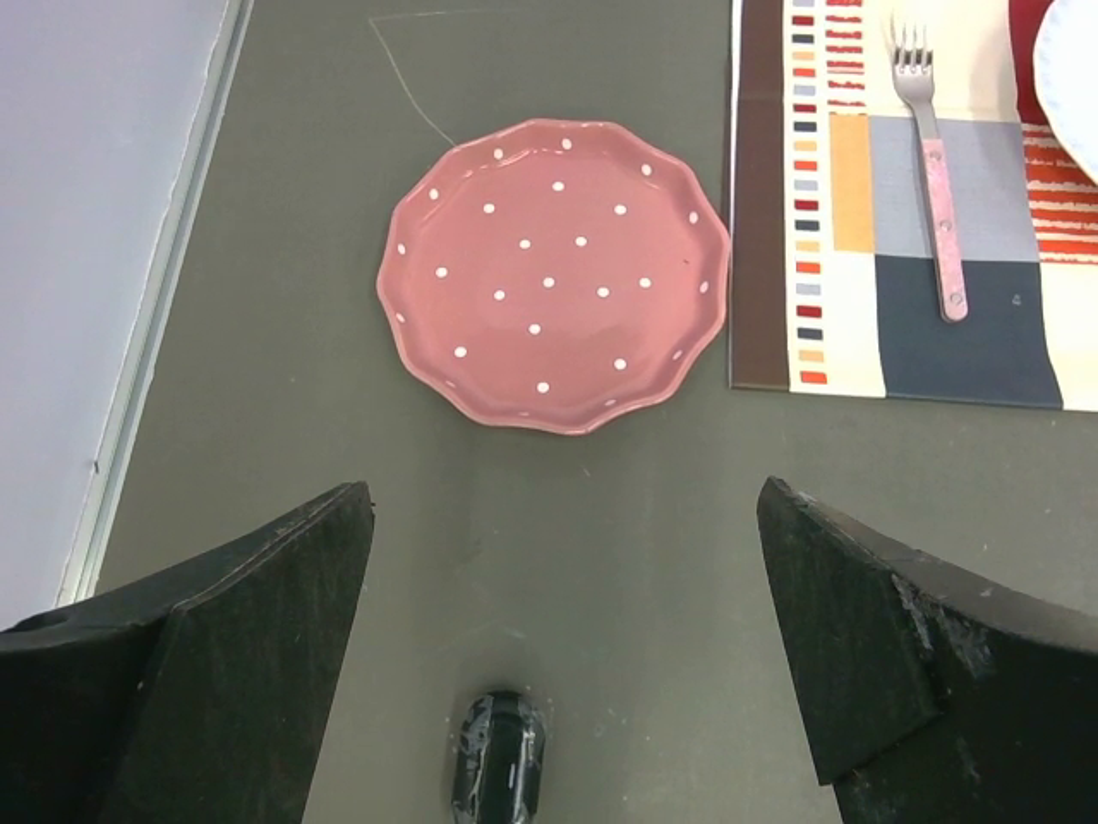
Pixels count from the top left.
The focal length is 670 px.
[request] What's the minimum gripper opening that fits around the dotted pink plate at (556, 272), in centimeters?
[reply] about 19.5cm
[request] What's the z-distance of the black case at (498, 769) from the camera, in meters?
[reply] about 0.300m
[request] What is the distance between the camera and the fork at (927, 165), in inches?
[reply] about 15.6in
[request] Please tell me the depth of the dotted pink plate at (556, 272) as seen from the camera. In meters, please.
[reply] about 0.389m
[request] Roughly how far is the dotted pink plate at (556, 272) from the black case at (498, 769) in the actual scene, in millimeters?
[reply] about 259mm
